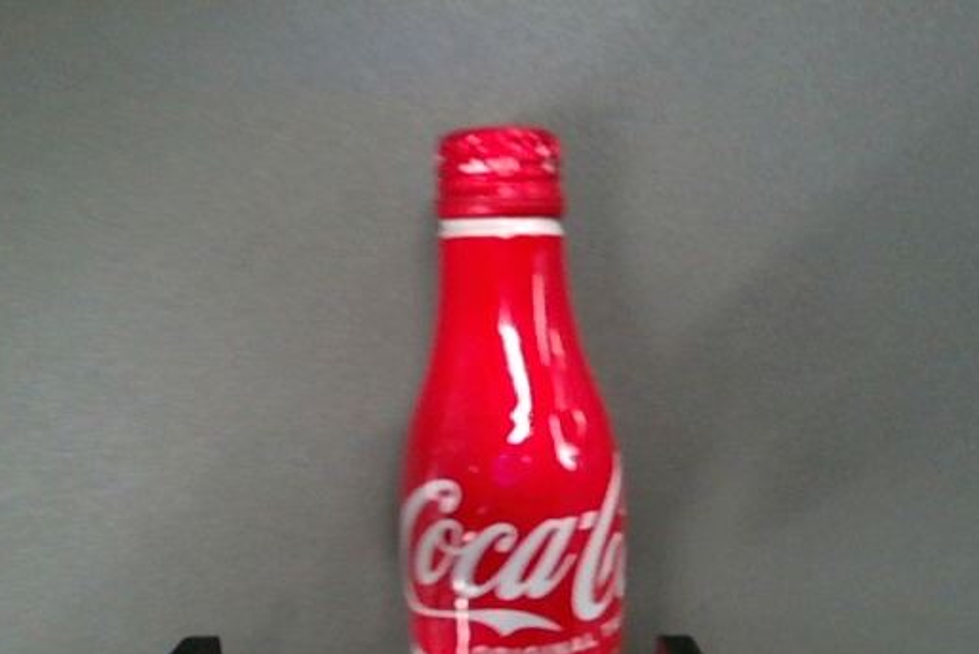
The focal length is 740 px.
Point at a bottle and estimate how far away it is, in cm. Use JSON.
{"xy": [513, 496], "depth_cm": 14.5}
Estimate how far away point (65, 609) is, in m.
0.202
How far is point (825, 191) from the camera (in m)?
0.189
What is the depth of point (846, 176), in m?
0.188
